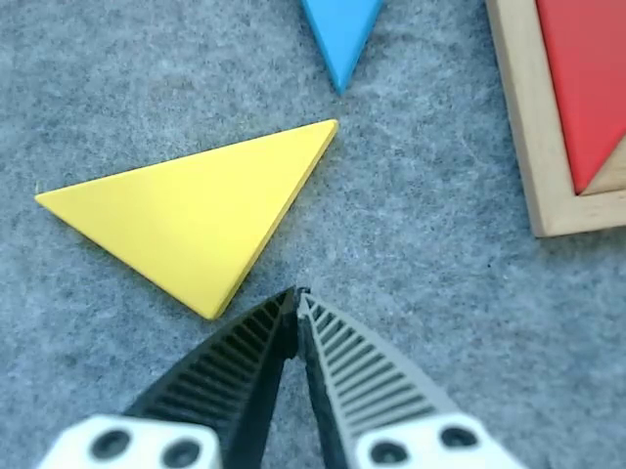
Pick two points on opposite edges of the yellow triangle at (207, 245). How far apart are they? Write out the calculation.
Physical size ≈ 4.5 cm
Opposite edges: (185, 156), (224, 309)
Size in the image = √((224 - 185)² + (309 - 156)²) = 158 px
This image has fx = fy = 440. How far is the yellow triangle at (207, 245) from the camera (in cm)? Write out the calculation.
Depth = focal length × physical size / size in the image = 440 × 4.5 / 158 = 12.5 cm
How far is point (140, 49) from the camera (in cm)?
13.8
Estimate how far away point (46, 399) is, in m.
0.135
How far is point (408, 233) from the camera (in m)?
0.127
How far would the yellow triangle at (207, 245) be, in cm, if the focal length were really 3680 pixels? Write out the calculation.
Depth = focal length × physical size / size in the image = 3680 × 4.5 / 158 = 104.8 cm
